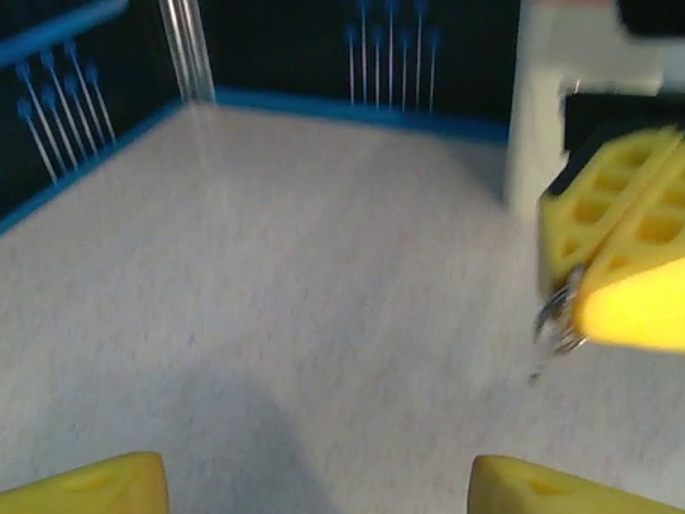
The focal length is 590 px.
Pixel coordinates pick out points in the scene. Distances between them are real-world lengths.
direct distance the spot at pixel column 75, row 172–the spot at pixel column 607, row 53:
59.8 cm
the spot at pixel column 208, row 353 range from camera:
45.1 cm
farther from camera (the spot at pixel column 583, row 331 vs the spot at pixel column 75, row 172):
The spot at pixel column 75, row 172
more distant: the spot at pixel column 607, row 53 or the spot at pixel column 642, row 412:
The spot at pixel column 607, row 53
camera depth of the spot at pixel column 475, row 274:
50.9 cm
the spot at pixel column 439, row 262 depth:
52.5 cm
